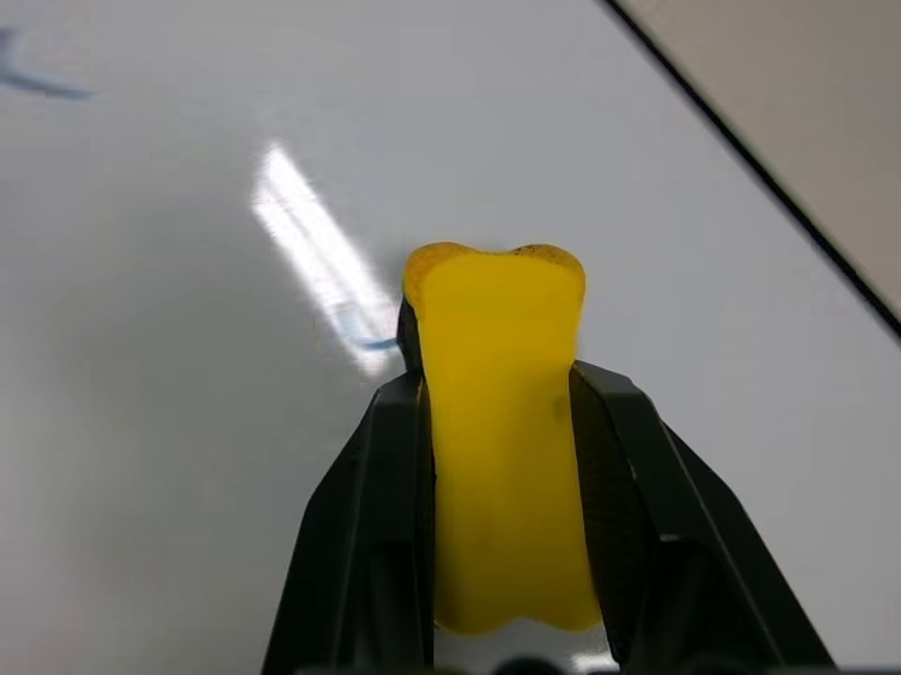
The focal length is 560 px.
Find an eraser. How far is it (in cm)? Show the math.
Position in the image: (496, 423)
Edges: (494, 252), (511, 620)
Size in the image = sqrt((511 - 494)^2 + (620 - 252)^2) = 368 px
Actual size: about 5.9 cm
Distance = focal length * actual size / size in the image = 560 * 5.9 / 368 = 9.0 cm
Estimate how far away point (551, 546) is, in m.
0.085
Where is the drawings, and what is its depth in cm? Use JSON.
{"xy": [369, 342], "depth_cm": 11.8}
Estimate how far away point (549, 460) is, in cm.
9.0
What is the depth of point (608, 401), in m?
0.078
